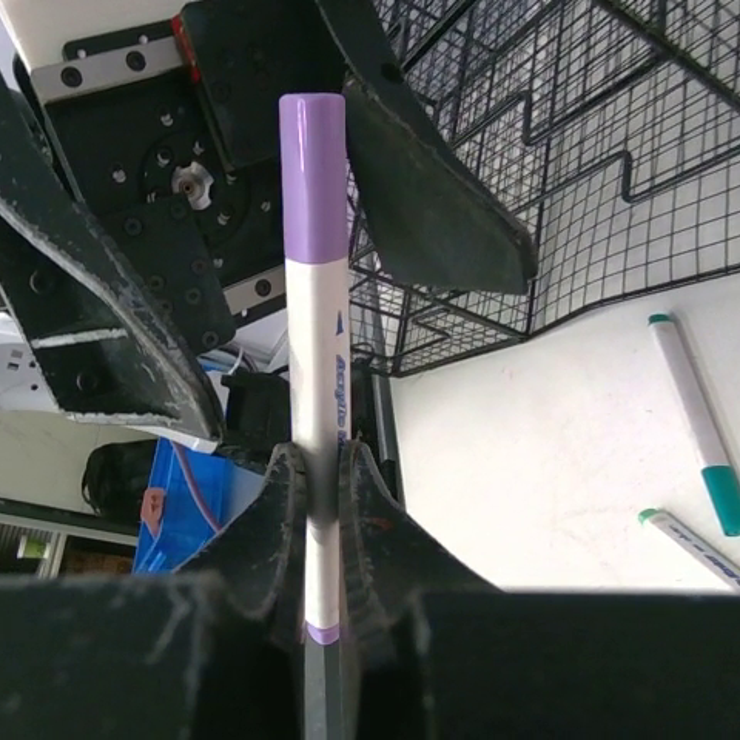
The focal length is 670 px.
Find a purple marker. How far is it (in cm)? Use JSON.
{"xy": [312, 114], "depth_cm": 11.6}
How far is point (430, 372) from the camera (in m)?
0.57
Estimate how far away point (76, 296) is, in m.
0.18
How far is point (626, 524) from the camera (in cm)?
34.8
